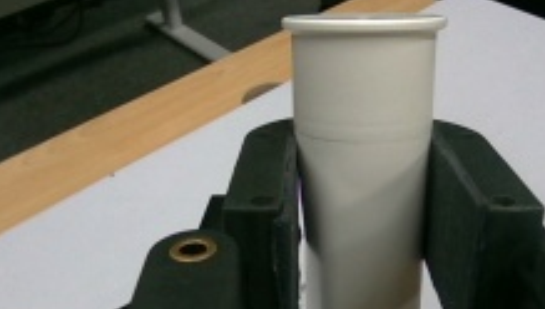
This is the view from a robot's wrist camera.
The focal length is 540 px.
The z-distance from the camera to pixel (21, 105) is 160 cm.
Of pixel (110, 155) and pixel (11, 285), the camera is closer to pixel (11, 285).
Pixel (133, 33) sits 190 cm from the camera.
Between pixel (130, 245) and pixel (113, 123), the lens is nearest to pixel (130, 245).
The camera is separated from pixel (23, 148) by 144 cm.
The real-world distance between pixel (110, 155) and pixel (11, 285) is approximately 13 cm.
